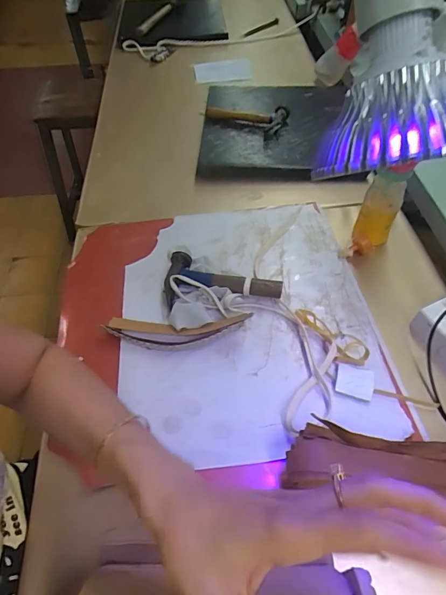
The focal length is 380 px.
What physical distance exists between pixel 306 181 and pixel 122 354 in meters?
0.436

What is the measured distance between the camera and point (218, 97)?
0.785 meters

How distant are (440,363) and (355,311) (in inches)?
4.54

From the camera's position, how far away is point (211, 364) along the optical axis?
18.07 inches

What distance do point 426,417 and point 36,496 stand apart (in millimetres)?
422

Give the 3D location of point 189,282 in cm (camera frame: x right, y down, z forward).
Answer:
(-4.5, -2.0, 51.3)

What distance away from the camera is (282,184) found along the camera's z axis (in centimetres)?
67.3

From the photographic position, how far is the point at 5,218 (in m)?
1.520

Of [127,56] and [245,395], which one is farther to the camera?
[127,56]

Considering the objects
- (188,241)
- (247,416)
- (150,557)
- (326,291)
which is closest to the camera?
(150,557)

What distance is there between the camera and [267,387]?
445 mm

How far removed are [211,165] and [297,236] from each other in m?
0.212

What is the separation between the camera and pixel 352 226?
59.5cm

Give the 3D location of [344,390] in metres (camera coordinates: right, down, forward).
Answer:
(0.139, 0.107, 0.437)

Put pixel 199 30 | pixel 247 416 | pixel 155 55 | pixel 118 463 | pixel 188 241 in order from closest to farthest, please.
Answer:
pixel 118 463
pixel 247 416
pixel 188 241
pixel 155 55
pixel 199 30

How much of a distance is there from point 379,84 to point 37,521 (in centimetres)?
43.9

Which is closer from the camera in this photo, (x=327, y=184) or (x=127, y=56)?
(x=327, y=184)

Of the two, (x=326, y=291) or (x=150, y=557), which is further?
(x=326, y=291)

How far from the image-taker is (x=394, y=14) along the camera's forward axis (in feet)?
0.555

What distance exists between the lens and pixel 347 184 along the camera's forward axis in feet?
2.163

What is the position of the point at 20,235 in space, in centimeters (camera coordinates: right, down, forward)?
(-80.5, -24.8, 151.6)

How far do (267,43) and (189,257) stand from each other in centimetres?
82.5

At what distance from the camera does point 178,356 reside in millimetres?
468
